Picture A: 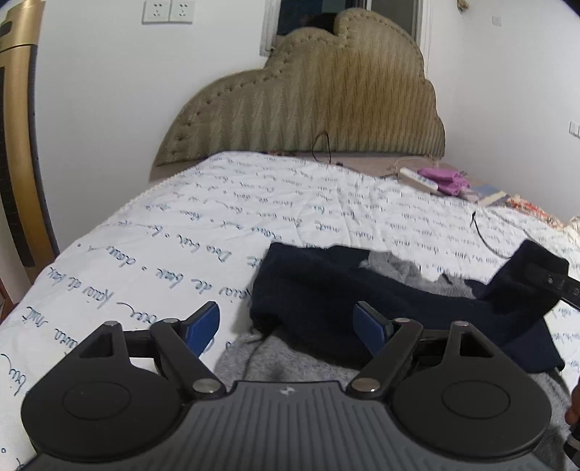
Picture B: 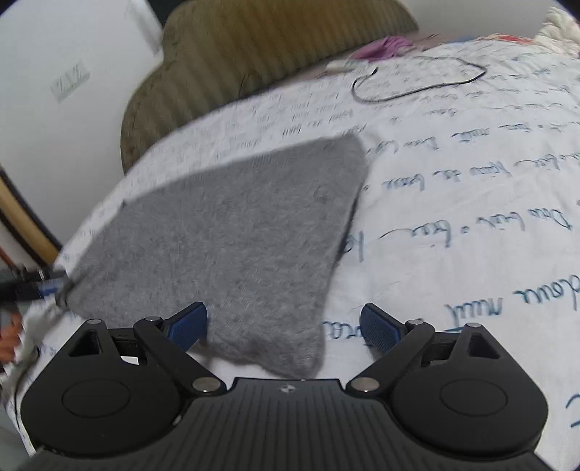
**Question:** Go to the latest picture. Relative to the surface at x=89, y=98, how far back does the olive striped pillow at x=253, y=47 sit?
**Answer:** Depth difference is 8.4in.

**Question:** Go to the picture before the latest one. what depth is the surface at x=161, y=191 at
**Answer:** Looks like 18.8in.

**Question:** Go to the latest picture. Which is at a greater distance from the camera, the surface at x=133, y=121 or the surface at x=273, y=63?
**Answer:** The surface at x=273, y=63, it's more distant.

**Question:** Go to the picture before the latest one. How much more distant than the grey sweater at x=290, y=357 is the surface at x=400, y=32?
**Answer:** It's 34.8in farther away.

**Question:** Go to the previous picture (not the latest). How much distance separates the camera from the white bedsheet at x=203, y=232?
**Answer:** It's roughly 14.7in from the lens.

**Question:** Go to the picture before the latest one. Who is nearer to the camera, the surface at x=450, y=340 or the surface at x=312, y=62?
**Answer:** It's the surface at x=450, y=340.

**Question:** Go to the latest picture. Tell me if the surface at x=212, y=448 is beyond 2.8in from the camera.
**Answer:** No

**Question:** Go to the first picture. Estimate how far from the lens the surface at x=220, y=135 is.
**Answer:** 34.3in from the camera.

